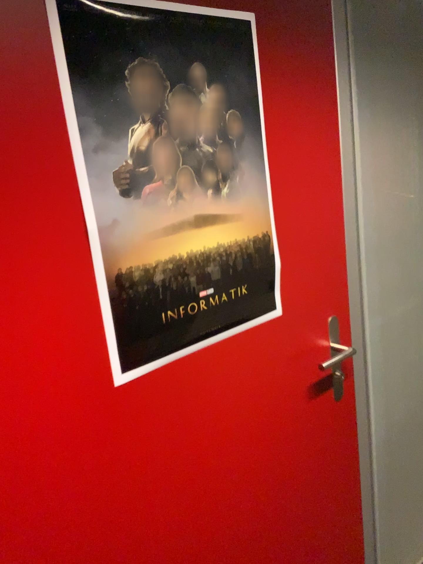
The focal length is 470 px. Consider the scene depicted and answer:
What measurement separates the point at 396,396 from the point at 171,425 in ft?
2.86

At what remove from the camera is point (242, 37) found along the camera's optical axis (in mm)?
910

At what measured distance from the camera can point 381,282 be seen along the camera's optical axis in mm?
1387

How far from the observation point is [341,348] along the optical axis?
3.89ft

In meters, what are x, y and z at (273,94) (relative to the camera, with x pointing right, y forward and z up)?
(0.13, 1.00, 0.38)

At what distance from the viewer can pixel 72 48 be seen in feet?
2.29

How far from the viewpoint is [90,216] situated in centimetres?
74

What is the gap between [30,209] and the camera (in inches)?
27.2

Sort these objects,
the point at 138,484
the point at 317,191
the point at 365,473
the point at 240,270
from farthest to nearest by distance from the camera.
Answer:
1. the point at 365,473
2. the point at 317,191
3. the point at 240,270
4. the point at 138,484

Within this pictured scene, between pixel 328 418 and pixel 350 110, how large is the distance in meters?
0.80

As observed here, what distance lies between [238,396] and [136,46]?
70 cm

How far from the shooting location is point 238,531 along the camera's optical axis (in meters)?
1.05

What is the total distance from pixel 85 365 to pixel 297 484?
2.30 feet

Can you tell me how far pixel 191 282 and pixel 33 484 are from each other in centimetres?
43

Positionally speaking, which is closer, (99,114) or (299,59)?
(99,114)

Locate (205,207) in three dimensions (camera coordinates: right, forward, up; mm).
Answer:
(-11, 891, 130)

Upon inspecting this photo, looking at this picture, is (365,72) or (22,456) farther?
(365,72)

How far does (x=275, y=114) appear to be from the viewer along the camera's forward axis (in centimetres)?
101

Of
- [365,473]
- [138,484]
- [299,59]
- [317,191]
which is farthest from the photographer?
[365,473]

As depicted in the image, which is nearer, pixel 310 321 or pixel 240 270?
pixel 240 270

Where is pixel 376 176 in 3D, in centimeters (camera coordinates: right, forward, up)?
(46, 132, 28)

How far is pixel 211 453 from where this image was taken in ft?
3.22

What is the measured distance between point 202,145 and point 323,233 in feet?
1.42
